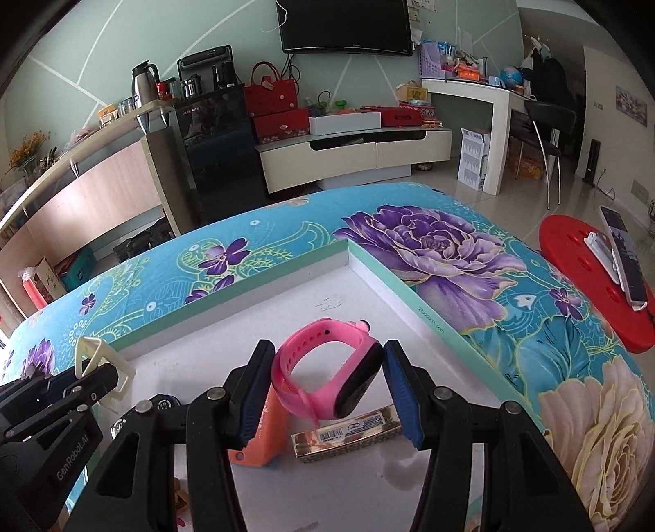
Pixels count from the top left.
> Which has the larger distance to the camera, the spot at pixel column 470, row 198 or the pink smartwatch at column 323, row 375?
spot at pixel column 470, row 198
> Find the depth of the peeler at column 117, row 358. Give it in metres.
0.131
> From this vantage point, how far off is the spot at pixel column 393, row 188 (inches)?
14.8
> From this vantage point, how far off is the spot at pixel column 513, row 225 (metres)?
1.067
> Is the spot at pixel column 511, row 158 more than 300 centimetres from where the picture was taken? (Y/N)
N.
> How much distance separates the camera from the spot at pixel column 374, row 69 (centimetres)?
123.6
